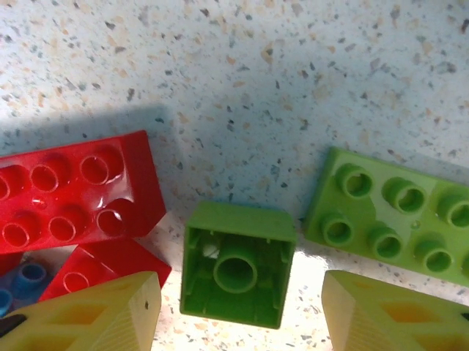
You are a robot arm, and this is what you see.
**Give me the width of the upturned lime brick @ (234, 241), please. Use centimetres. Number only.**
3.1

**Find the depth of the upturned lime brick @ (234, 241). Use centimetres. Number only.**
8.9

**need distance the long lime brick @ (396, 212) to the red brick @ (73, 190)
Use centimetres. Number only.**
10.0

